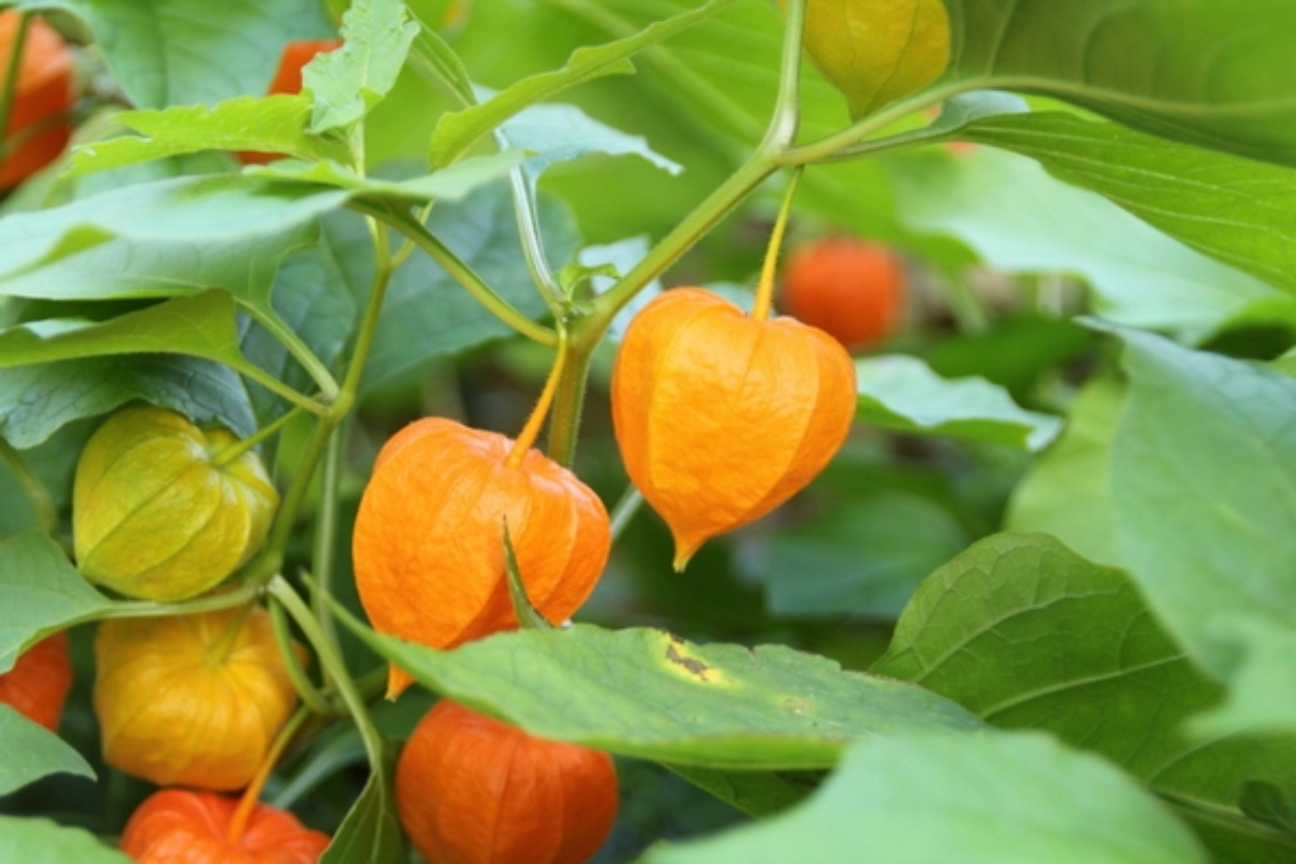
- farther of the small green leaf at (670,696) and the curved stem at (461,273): the curved stem
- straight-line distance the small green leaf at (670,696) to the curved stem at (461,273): 10 centimeters
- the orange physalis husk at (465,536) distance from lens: 39 centimeters
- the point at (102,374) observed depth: 45 centimeters
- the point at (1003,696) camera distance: 44 centimeters
